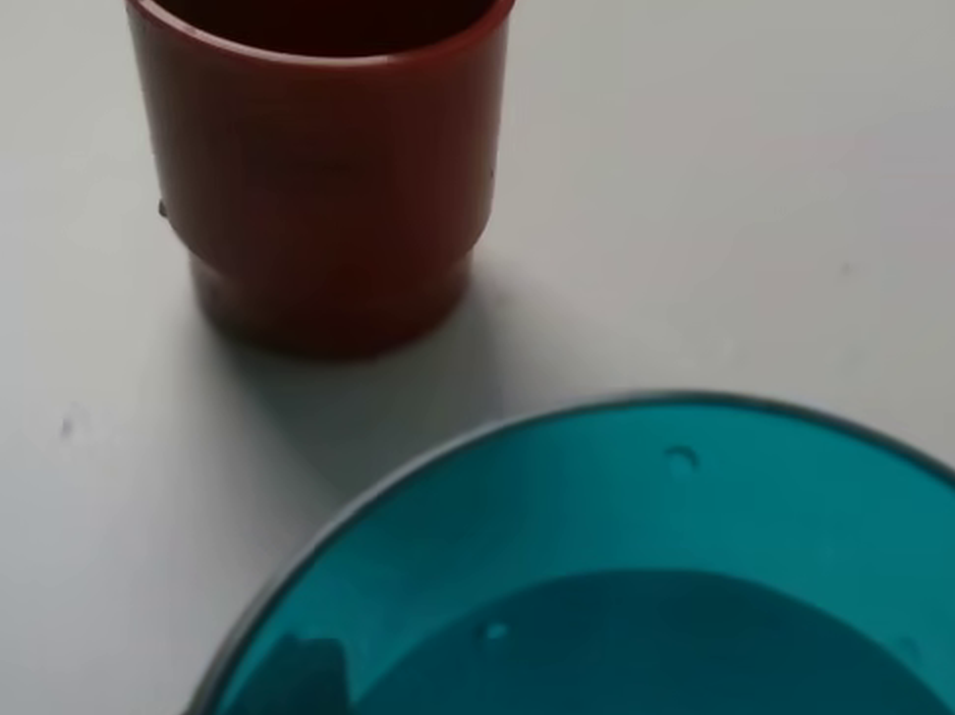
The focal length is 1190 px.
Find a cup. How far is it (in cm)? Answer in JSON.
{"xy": [321, 22], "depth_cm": 29.6}
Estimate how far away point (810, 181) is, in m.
0.363
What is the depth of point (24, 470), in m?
0.260
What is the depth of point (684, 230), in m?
0.341
